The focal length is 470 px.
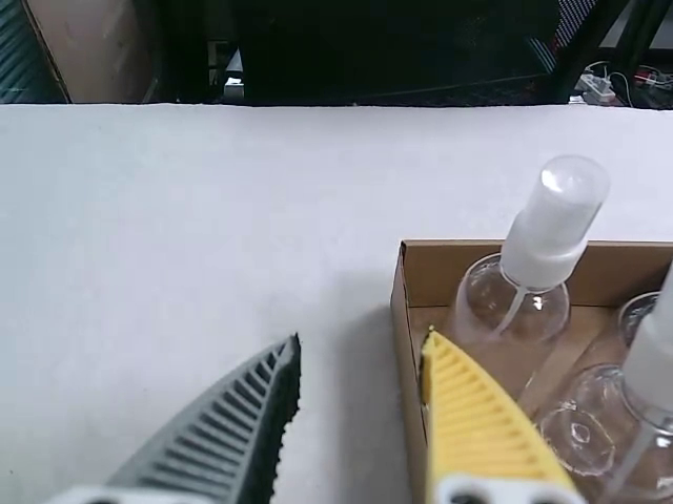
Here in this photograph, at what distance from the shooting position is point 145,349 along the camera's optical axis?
0.882ft

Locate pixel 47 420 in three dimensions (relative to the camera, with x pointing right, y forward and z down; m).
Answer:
(-0.146, 0.240, 0.084)

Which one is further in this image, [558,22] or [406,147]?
[558,22]

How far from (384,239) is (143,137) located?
236mm

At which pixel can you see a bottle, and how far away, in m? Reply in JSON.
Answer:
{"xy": [532, 277], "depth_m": 0.163}

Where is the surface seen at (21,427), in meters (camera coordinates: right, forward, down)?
(-0.158, 0.237, 0.087)

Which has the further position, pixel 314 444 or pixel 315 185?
pixel 315 185

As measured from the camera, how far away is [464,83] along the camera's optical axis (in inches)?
25.84

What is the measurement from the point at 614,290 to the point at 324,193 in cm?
20.6

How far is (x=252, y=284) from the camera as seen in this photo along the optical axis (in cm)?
30.3

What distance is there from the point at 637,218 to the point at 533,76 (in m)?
0.378

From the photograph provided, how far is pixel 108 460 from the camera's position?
22.9 cm

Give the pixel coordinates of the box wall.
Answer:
[405,315]

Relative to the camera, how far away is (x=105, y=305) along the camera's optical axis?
11.41 inches

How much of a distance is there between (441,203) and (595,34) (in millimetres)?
423

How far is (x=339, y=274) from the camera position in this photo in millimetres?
309

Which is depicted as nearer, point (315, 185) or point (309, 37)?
point (315, 185)

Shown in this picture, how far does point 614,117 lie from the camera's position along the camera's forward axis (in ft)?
1.470

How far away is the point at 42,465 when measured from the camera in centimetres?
22.4
